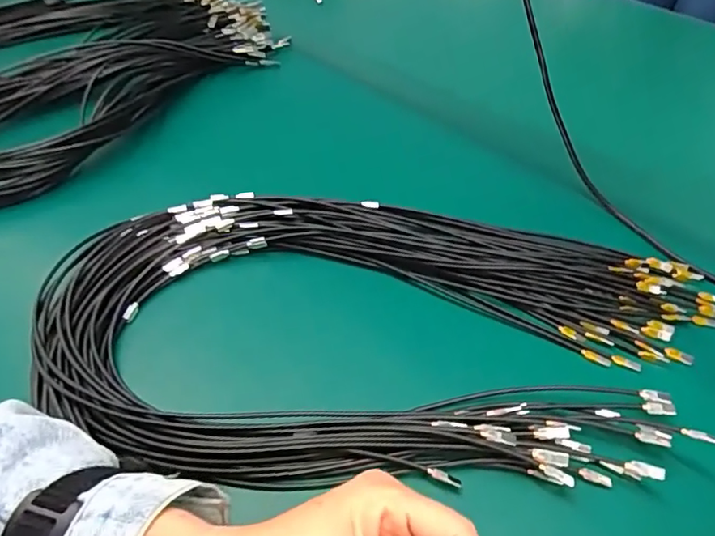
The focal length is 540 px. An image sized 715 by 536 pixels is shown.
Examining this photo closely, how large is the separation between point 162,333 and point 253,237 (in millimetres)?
116

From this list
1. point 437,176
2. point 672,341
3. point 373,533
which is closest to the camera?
point 373,533

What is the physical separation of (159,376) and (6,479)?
0.175 m

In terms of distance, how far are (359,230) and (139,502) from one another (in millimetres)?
313

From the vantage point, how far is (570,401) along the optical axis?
15.57 inches

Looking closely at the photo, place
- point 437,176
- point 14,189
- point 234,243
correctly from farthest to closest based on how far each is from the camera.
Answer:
point 437,176, point 14,189, point 234,243

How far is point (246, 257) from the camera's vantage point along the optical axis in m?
0.523

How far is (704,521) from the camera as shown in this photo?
351 millimetres

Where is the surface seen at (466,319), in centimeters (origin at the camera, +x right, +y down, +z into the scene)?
(9.7, 4.6, 47.5)

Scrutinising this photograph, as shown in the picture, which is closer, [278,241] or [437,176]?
[278,241]

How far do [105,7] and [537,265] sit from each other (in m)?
0.813

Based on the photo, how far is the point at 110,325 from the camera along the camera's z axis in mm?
466

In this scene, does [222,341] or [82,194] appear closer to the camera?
[222,341]

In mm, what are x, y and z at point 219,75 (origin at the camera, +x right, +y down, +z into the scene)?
(-187, -263, 761)

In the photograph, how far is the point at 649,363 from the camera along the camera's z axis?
0.433 metres

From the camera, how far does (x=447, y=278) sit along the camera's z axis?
48.7 cm

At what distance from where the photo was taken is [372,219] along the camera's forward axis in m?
0.526

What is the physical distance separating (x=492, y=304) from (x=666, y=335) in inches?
5.94

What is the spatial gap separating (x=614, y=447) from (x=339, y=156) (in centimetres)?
51.6

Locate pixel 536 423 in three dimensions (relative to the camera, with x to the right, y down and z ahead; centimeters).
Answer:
(13.0, 11.2, 38.4)

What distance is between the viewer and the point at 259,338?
48.9 cm

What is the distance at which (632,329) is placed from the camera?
1.482ft

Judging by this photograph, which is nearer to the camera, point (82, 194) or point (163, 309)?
point (163, 309)
